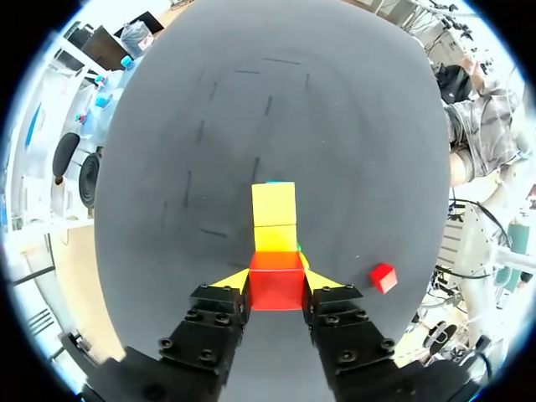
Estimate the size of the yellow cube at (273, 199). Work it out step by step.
Real size ≈ 3.0 cm
Edges: (272, 182), (275, 225)
Apparent size = √((275 - 272)² + (225 - 182)²) = 43 px
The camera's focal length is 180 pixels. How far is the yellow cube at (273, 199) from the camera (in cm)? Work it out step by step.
Distance from the camera = focal length × real size / apparent size = 180 × 3.0 / 43 = 12.6 cm
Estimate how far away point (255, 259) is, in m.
0.108
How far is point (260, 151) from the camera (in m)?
0.211
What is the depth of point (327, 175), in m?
0.216
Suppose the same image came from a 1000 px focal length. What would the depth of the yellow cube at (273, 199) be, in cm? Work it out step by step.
Distance from the camera = focal length × real size / apparent size = 1000 × 3.0 / 43 = 69.8 cm
